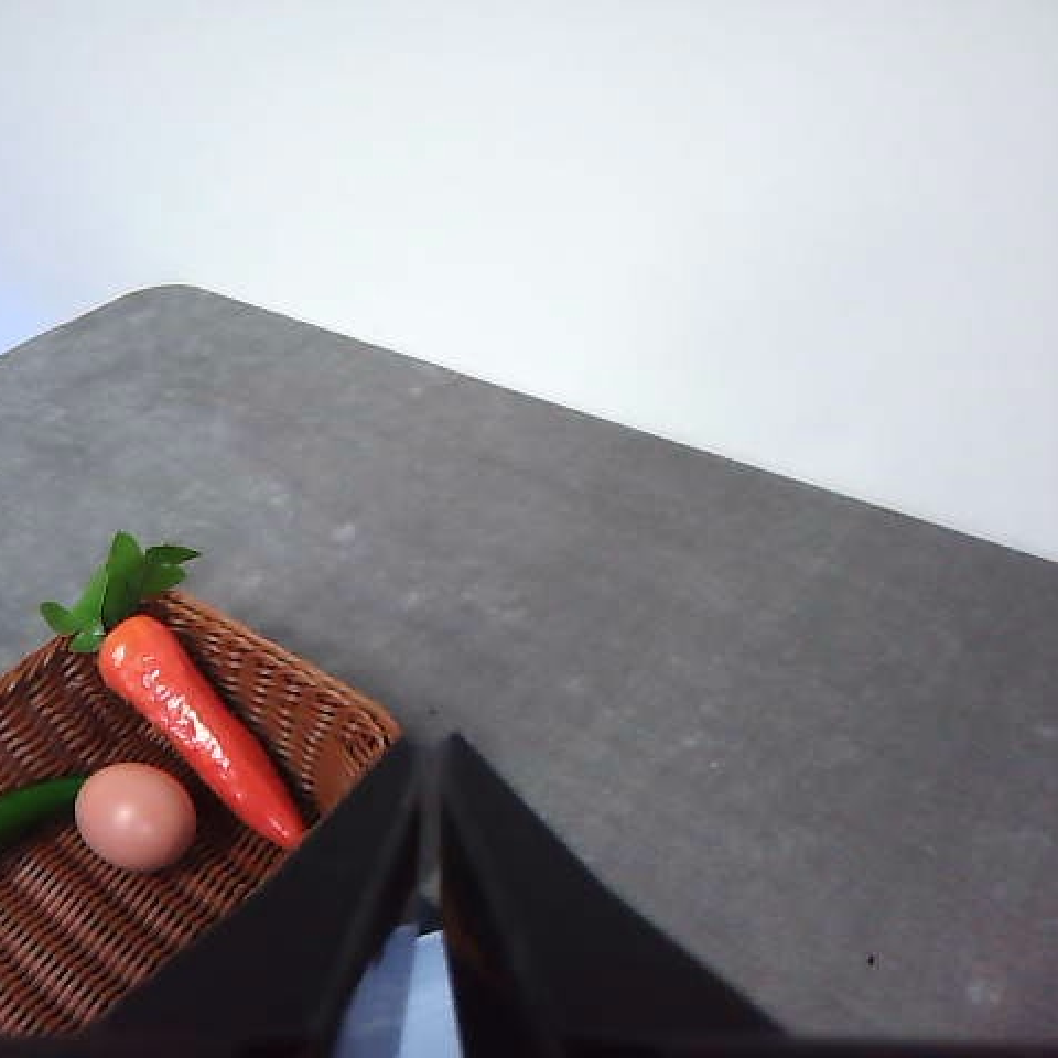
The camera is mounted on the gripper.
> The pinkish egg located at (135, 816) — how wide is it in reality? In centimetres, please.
About 5.1 cm
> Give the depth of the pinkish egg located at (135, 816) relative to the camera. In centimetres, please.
About 43.1 cm
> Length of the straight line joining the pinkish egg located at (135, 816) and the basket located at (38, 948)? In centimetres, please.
About 6.6 cm
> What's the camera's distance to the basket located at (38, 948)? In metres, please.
About 0.423 m
